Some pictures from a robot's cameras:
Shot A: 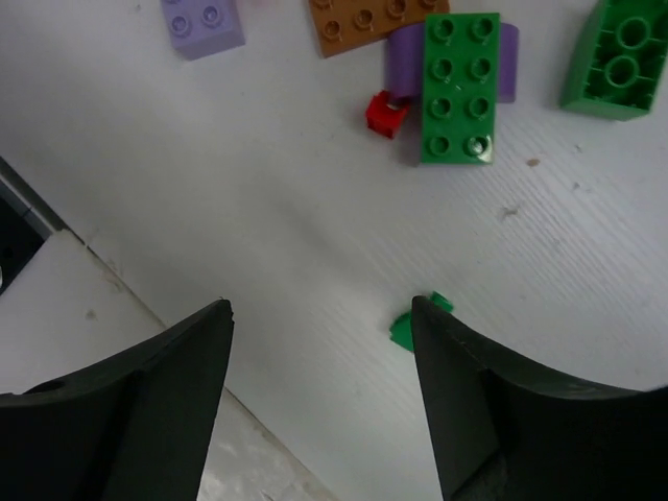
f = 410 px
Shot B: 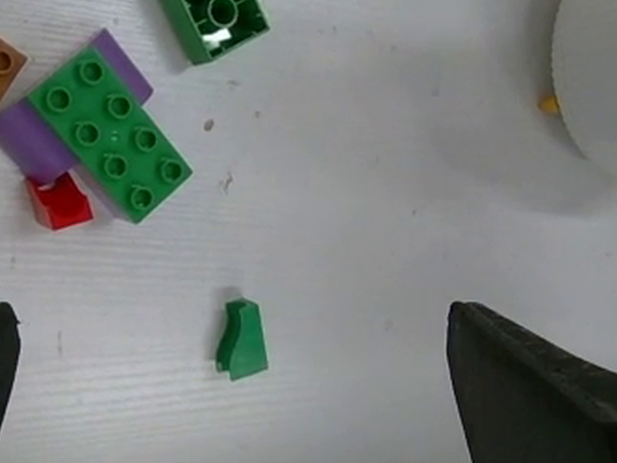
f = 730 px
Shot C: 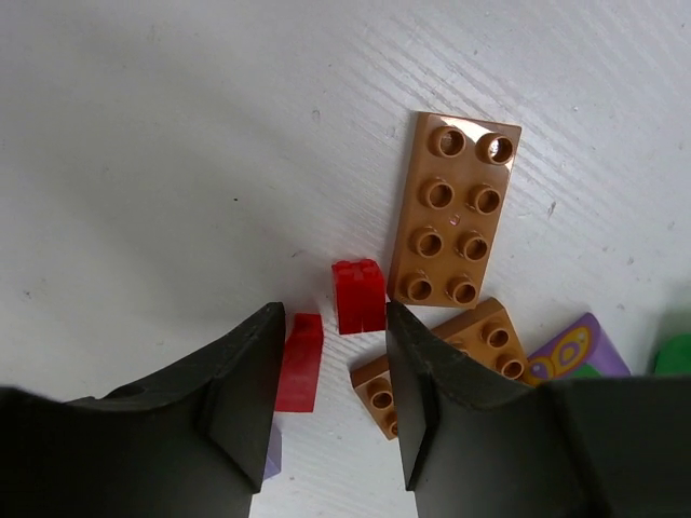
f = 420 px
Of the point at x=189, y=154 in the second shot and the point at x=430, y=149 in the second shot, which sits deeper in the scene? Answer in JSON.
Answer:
{"answer": "point at x=430, y=149 in the second shot"}
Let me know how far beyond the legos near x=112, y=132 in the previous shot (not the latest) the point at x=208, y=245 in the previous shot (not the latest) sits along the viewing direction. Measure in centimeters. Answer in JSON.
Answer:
{"answer_cm": 5.7}
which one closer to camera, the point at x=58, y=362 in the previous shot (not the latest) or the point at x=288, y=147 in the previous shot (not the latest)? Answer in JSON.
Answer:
{"answer": "point at x=58, y=362 in the previous shot (not the latest)"}
